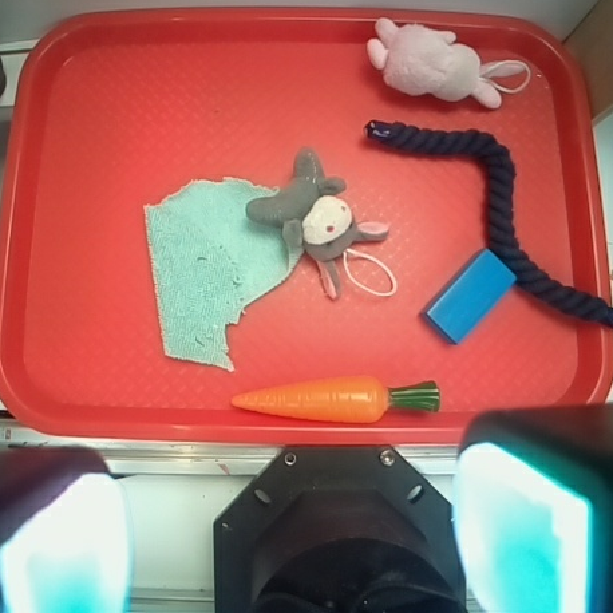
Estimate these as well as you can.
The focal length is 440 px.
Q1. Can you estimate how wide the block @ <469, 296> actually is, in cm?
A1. 3.1

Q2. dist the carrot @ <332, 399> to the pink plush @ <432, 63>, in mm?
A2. 226

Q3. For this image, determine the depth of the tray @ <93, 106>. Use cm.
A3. 30.9

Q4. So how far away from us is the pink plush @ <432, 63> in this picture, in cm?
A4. 28.2

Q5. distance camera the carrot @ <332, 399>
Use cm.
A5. 26.8

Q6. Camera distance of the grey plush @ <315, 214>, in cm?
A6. 26.6

